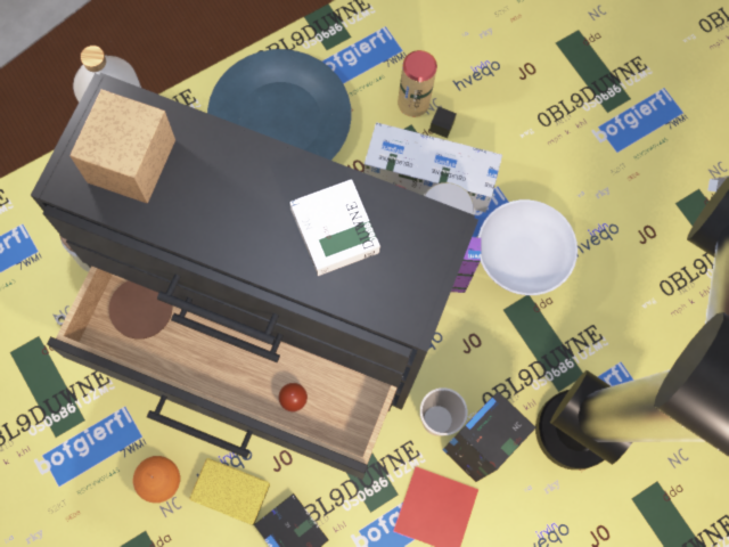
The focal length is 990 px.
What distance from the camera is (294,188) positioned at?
1137mm

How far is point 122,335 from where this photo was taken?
55.00 inches

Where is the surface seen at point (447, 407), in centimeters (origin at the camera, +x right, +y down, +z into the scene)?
(12.4, 20.1, 148.7)

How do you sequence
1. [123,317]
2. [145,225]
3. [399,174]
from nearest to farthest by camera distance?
[145,225]
[123,317]
[399,174]

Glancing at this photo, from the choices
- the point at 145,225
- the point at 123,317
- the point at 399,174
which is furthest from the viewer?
the point at 399,174

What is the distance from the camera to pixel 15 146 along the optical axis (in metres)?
2.48

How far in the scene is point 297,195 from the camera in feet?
3.72

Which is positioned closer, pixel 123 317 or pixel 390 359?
pixel 390 359

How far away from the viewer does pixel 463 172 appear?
1.53 meters

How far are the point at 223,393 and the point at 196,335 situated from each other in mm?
92

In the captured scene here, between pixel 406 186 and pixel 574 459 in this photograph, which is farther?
pixel 406 186

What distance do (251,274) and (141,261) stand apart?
0.15 metres

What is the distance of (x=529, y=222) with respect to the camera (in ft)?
5.17

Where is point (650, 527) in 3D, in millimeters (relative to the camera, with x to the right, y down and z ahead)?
(422, 373, 1460)

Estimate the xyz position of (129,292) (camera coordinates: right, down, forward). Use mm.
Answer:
(-335, 27, 1411)

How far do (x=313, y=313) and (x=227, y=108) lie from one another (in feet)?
2.03

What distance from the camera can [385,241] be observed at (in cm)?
112.3

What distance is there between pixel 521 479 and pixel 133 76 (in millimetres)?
807

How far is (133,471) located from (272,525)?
0.22 metres

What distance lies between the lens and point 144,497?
55.35 inches

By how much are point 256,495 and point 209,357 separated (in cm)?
21.6

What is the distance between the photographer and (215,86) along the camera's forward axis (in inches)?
63.51
